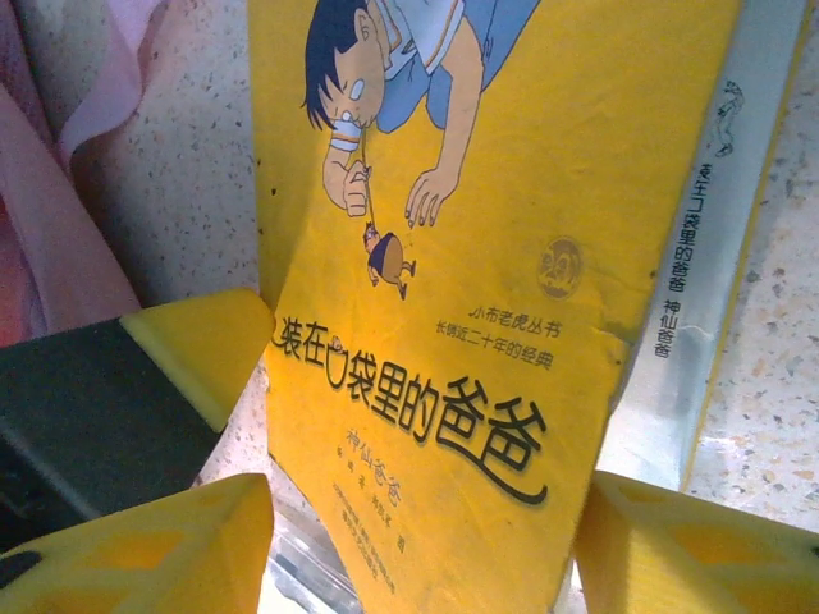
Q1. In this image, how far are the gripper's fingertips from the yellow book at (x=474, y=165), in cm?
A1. 6

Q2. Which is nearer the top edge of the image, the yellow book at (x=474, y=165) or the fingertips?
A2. the yellow book at (x=474, y=165)

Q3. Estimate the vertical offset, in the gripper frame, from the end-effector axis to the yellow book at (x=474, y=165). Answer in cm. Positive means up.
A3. 5

